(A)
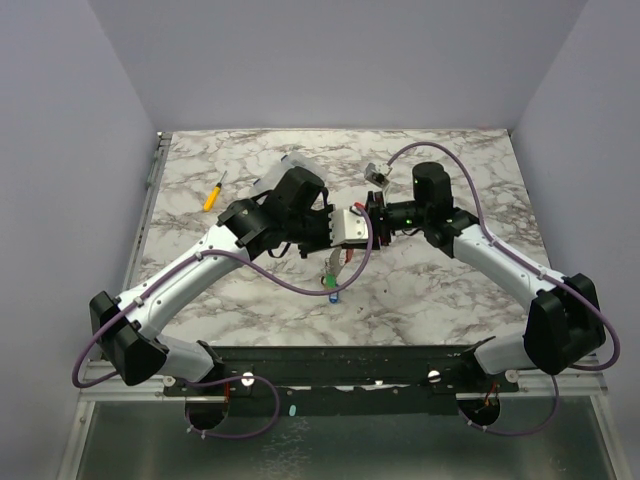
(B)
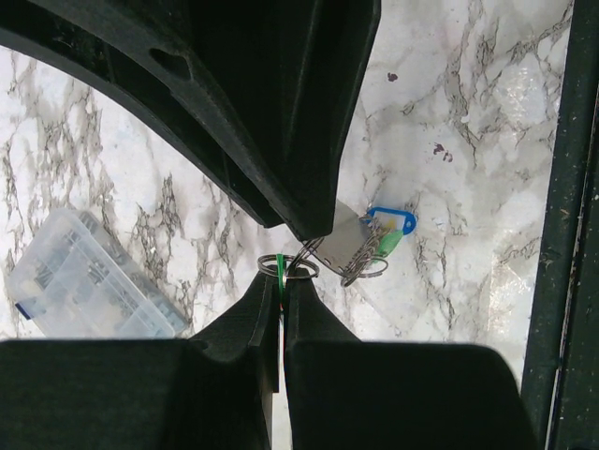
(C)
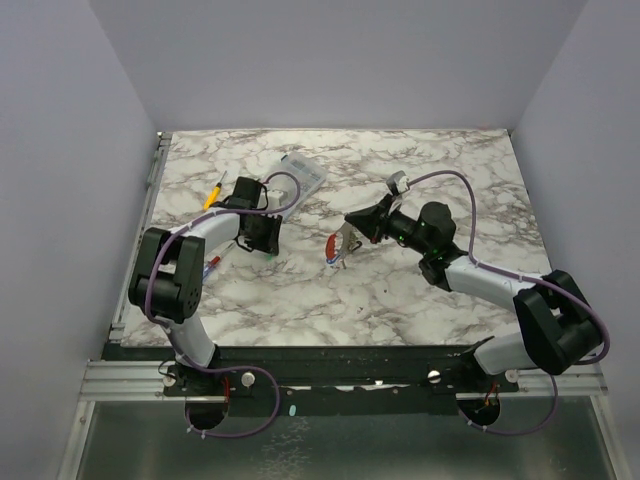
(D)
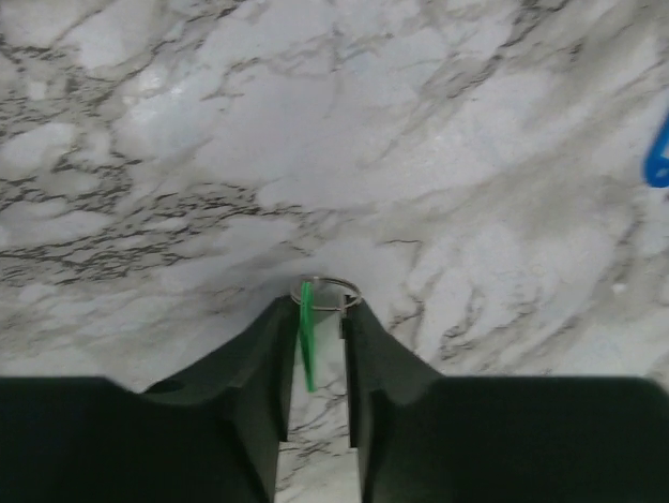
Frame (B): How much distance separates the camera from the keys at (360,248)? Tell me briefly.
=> Close to 19.2 cm.
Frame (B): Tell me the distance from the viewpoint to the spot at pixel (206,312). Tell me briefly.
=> 41.9 cm from the camera.
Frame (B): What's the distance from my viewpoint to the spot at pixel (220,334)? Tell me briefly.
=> About 8.2 cm.
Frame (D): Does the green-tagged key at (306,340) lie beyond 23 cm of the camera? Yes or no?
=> No.
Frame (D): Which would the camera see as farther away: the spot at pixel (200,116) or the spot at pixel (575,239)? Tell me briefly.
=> The spot at pixel (575,239) is further.
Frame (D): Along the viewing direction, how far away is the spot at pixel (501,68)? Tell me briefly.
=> Around 13.7 cm.
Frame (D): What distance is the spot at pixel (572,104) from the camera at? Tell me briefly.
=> Somewhere near 14.9 cm.
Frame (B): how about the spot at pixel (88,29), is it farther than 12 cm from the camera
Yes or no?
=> No.
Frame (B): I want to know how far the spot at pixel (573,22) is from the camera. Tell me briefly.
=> Approximately 29.8 cm.
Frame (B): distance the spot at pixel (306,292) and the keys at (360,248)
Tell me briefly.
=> Roughly 8.5 cm.
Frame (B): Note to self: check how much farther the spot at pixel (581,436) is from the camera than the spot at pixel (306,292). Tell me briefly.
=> It's 21.2 cm farther away.
